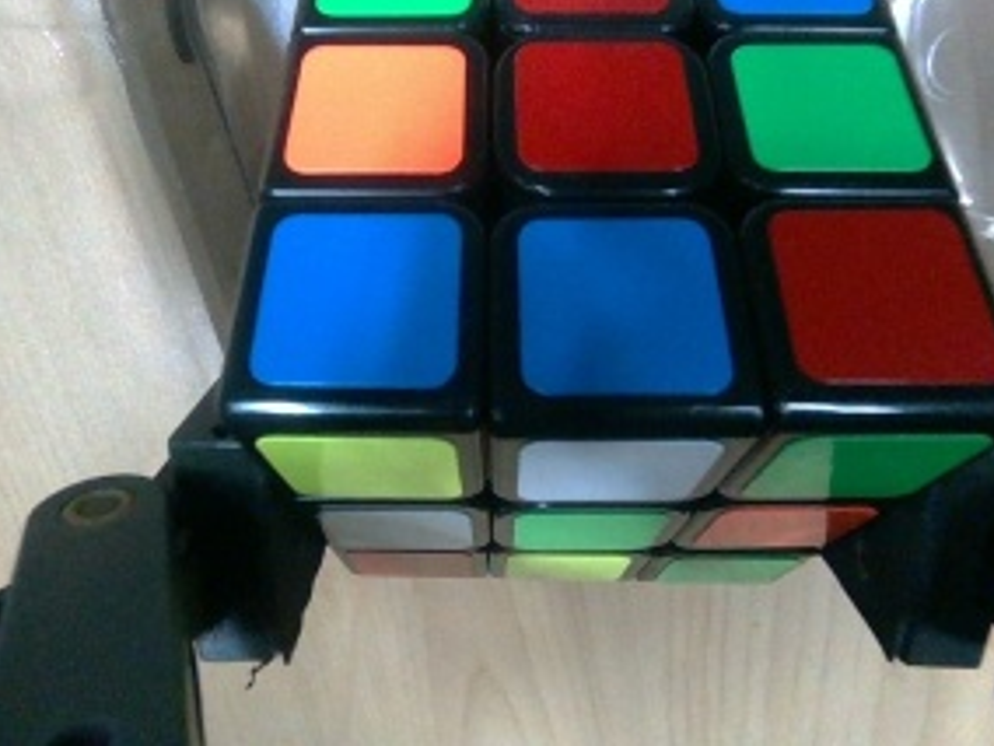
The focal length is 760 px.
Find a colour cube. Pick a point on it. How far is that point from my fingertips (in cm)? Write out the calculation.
Where the fingertips would meet: at (545, 383), depth ≈ 11.2 cm
Colour cube: at (729, 327), depth ≈ 6.0 cm
Ahead = object depth - fingertip depth = 6.0 - 11.2 = -5.2 cm
Right of the fingertips ≈ 1.0 cm
Down from the fingertips ≈ -0.8 cm
Distance = sqrt(ahead^2 + right^2 + down^2) = sqrt((-5.2)^2 + 1.0^2 + (-0.8)^2) = 5.4 cm
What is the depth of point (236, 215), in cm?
14.3
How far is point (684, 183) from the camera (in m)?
0.065
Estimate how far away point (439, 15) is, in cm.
7.6
